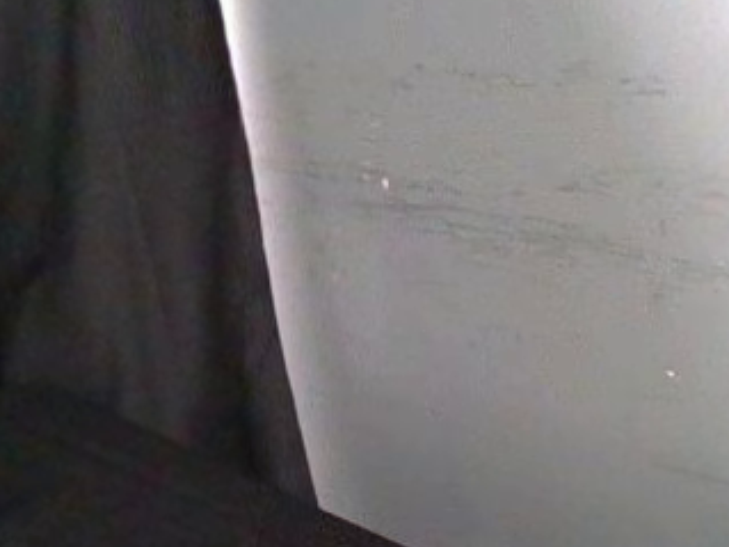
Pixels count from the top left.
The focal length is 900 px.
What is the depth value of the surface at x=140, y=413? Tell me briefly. Seen from the camera, the surface at x=140, y=413 lies at a depth of 103.2 cm.
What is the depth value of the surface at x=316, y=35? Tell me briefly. Seen from the camera, the surface at x=316, y=35 lies at a depth of 94.8 cm.
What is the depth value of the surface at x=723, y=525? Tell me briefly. Seen from the camera, the surface at x=723, y=525 lies at a depth of 75.8 cm.
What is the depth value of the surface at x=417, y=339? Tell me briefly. Seen from the camera, the surface at x=417, y=339 lies at a depth of 95.7 cm.
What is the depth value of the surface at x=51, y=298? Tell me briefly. Seen from the camera, the surface at x=51, y=298 lies at a depth of 97.6 cm.
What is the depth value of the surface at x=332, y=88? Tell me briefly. Seen from the camera, the surface at x=332, y=88 lies at a depth of 95.0 cm.
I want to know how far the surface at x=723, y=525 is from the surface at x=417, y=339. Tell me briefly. The surface at x=417, y=339 lies at a distance from the surface at x=723, y=525 of about 35.7 cm.
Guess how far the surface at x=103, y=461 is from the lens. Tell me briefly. The range from the camera to the surface at x=103, y=461 is 76.0 cm.
